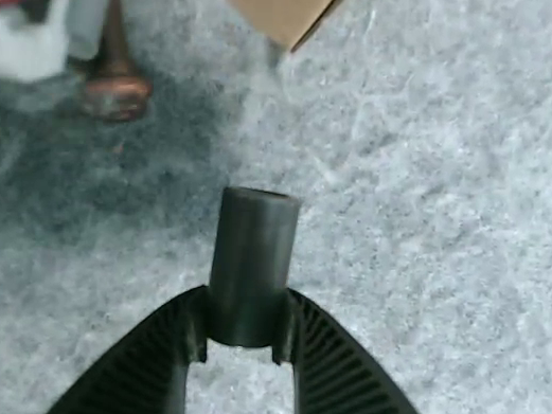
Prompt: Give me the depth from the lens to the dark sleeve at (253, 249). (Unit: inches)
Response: 4.4

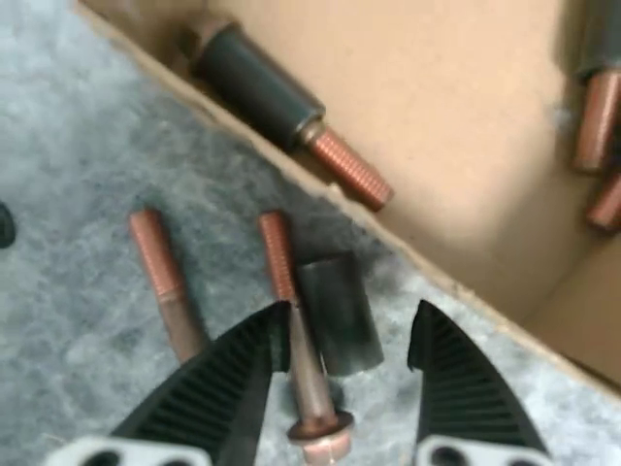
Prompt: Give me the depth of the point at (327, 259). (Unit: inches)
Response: 5.3

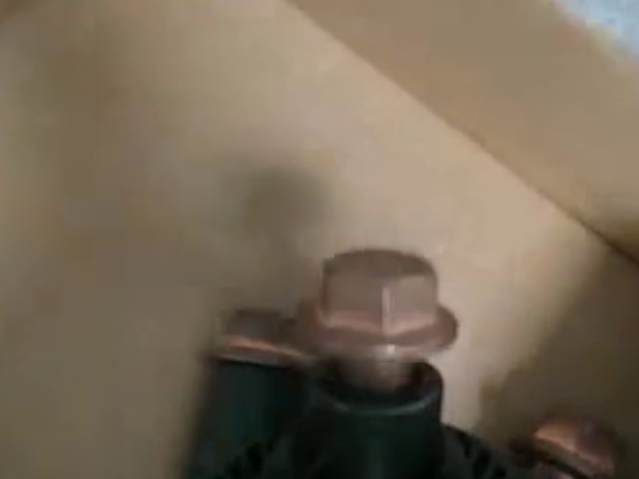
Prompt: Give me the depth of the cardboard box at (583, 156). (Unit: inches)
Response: 5.8

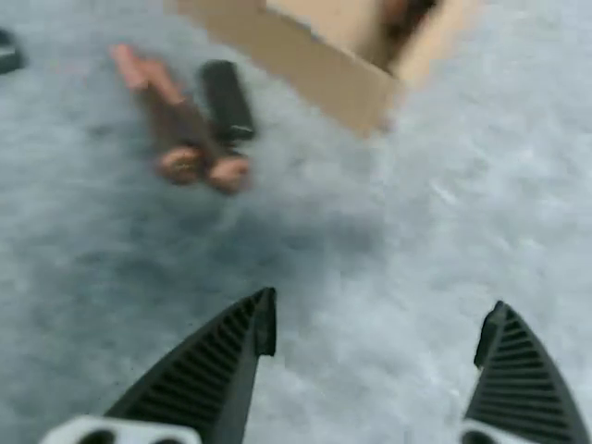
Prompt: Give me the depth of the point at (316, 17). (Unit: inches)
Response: 8.4

